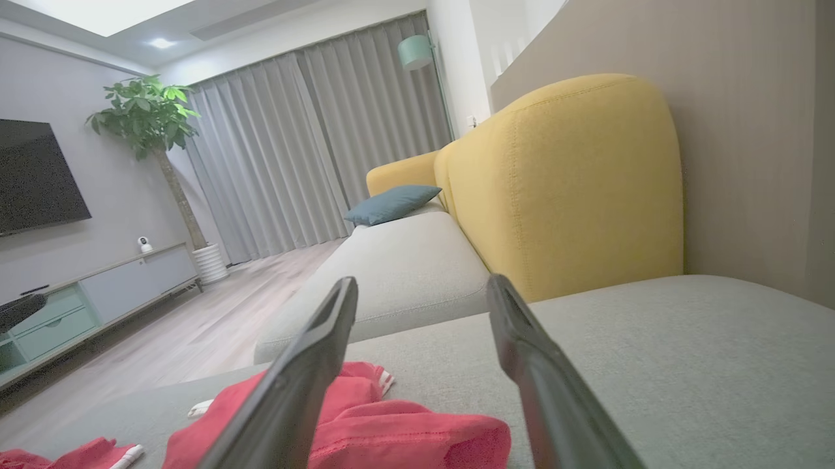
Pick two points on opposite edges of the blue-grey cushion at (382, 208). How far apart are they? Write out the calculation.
True size ≈ 51.5 cm
Opposite edges: (352, 222), (435, 186)
Size in pixels = √((435 − 352)² + (222 − 186)²) = 90 px
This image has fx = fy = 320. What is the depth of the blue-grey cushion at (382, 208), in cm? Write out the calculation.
Distance = focal length × true size ÷ size in pixels = 320 × 51.5 ÷ 90 = 183.1 cm
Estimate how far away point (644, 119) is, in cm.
49.1
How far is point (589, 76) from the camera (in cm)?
52.7
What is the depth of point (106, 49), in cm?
279.8
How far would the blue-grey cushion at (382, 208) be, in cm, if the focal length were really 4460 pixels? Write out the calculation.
Distance = focal length × true size ÷ size in pixels = 4460 × 51.5 ÷ 90 = 2552.1 cm
